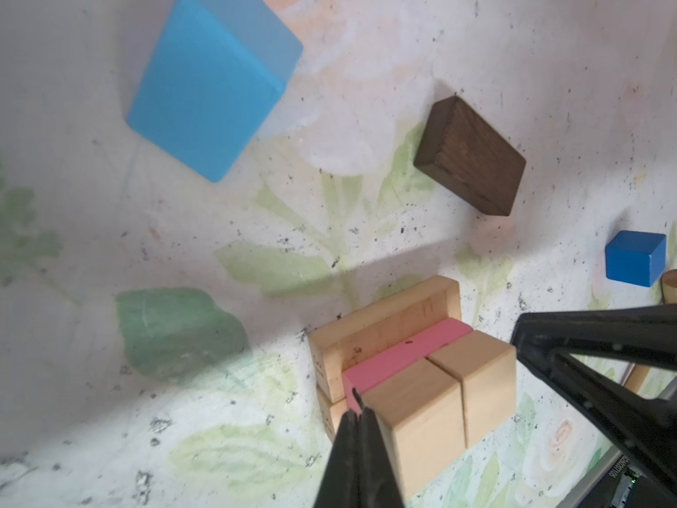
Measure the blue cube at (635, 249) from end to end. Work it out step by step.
True size ≈ 4.1 cm
Edges: (632, 284), (637, 231)
Size in pixels = √((637 - 632)² + (284 - 231)²) = 53 px
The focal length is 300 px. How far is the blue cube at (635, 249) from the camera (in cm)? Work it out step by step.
Distance from the camera = focal length · true size / size in pixels = 300 · 4.1 / 53 = 23.2 cm
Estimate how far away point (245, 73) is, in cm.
7.6
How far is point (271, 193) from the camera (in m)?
0.11
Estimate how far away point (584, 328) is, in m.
0.11
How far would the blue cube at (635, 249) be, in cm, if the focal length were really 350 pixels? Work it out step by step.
Distance from the camera = focal length · true size / size in pixels = 350 · 4.1 / 53 = 27.1 cm
